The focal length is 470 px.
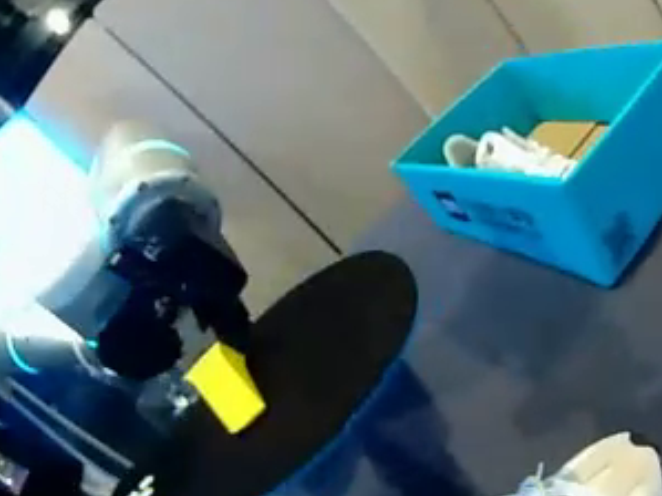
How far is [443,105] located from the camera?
1852mm

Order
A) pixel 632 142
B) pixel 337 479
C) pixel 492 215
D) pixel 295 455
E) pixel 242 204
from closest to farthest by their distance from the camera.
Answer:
pixel 295 455 → pixel 632 142 → pixel 337 479 → pixel 492 215 → pixel 242 204

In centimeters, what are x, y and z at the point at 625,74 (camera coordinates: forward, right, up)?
(52.5, 39.7, 26.5)

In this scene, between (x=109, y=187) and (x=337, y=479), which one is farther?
(x=337, y=479)

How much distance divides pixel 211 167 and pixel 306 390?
5.828ft

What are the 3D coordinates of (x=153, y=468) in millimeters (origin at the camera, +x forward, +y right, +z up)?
(238, -107, -125)

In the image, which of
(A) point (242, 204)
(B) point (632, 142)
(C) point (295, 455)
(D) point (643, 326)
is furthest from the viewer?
(A) point (242, 204)

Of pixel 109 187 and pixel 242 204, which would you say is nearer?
pixel 109 187

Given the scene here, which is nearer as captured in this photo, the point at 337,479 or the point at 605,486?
the point at 605,486

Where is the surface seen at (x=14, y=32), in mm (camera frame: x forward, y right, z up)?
(3655, -3208, 2445)

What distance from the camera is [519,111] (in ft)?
2.53

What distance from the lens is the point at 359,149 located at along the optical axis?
6.244 feet

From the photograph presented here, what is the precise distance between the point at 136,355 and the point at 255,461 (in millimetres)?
142

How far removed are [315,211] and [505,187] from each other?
154.1 cm

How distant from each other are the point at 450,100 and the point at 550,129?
1201mm

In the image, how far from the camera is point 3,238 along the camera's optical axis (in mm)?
1476

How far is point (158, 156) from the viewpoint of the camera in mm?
367

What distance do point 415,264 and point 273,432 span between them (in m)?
0.57

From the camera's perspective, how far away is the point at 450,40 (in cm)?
185.8

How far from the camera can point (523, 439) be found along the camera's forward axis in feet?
1.24

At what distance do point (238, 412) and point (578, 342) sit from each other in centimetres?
35.9

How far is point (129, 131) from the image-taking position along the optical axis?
425mm

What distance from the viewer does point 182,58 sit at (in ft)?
5.53
